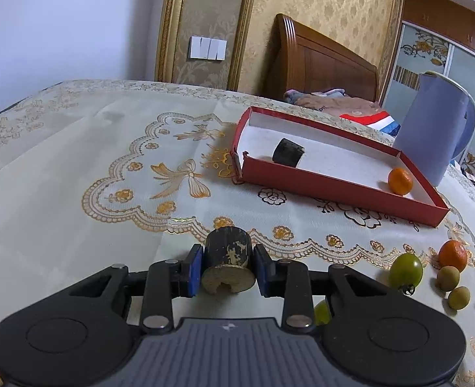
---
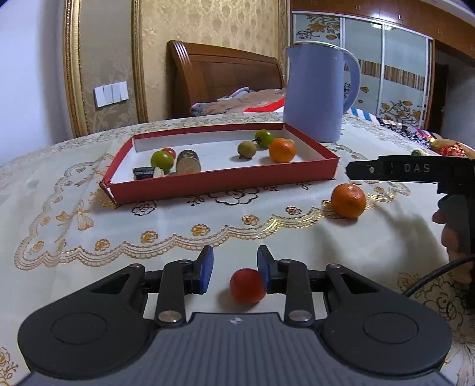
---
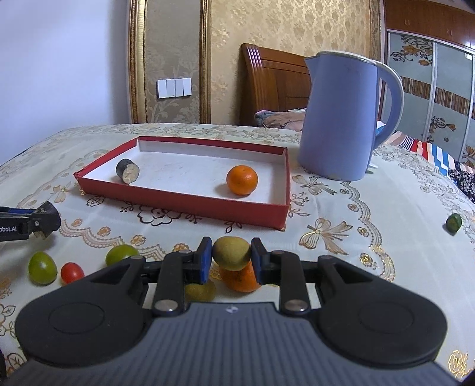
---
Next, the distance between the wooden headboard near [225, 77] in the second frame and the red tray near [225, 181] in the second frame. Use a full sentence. The red tray near [225, 181] in the second frame lies at a distance from the wooden headboard near [225, 77] in the second frame of about 147.0 centimetres.
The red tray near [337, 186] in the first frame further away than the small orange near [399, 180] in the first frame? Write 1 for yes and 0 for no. 0
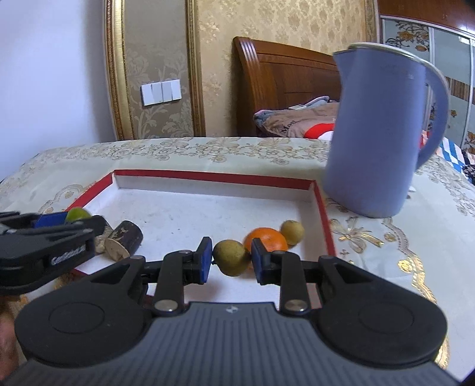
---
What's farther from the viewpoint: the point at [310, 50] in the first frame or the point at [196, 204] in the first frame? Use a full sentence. From the camera's viewpoint, the farther of the point at [310, 50] in the first frame and the point at [196, 204] in the first frame is the point at [310, 50] in the first frame.
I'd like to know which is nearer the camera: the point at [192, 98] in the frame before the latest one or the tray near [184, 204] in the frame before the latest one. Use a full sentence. Of the point at [192, 98] in the frame before the latest one and the tray near [184, 204] in the frame before the latest one, nearest the camera position is the tray near [184, 204] in the frame before the latest one.
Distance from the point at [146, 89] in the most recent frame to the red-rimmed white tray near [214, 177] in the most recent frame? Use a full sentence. The Euclidean distance from the red-rimmed white tray near [214, 177] in the most recent frame to the point at [146, 89] in the most recent frame measures 71.2 centimetres.
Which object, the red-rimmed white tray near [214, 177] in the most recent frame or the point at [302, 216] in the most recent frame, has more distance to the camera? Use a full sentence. Of the red-rimmed white tray near [214, 177] in the most recent frame and the point at [302, 216] in the most recent frame, the one sitting further away is the red-rimmed white tray near [214, 177] in the most recent frame.
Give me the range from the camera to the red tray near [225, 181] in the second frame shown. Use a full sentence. The range from the camera to the red tray near [225, 181] in the second frame shown is 27.5 centimetres.
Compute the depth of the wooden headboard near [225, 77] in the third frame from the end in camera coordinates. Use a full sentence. The estimated depth of the wooden headboard near [225, 77] in the third frame from the end from the camera is 146.6 centimetres.
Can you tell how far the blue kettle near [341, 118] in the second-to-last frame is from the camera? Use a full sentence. Along the camera's viewing axis, the blue kettle near [341, 118] in the second-to-last frame is 34.1 centimetres out.
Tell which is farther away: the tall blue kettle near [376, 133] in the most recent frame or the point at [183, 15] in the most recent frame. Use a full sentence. As for the tall blue kettle near [376, 133] in the most recent frame and the point at [183, 15] in the most recent frame, the farther away is the point at [183, 15] in the most recent frame.
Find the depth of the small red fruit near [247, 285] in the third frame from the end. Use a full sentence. The estimated depth of the small red fruit near [247, 285] in the third frame from the end from the camera is 13.6 centimetres.
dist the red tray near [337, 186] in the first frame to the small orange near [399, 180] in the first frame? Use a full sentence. The vector from the red tray near [337, 186] in the first frame to the small orange near [399, 180] in the first frame has a length of 14.8 centimetres.
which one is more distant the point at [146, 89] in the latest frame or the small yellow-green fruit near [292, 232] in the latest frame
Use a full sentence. Out of the point at [146, 89] in the latest frame and the small yellow-green fruit near [292, 232] in the latest frame, the one further from the camera is the point at [146, 89] in the latest frame.
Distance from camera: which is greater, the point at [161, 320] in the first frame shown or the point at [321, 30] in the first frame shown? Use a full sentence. Comparing how far the point at [161, 320] in the first frame shown and the point at [321, 30] in the first frame shown are from the camera, the farther is the point at [321, 30] in the first frame shown.
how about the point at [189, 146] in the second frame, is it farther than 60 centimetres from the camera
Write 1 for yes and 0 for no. 0
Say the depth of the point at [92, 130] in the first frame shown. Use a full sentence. The distance from the camera to the point at [92, 130] in the first frame shown is 31.1 centimetres.
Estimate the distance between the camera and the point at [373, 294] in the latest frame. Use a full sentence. In camera coordinates, the point at [373, 294] in the latest frame has a depth of 5.3 centimetres.
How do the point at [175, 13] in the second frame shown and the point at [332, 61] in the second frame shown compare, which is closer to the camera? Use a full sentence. Comparing how far the point at [175, 13] in the second frame shown and the point at [332, 61] in the second frame shown are from the camera, the nearer is the point at [332, 61] in the second frame shown.
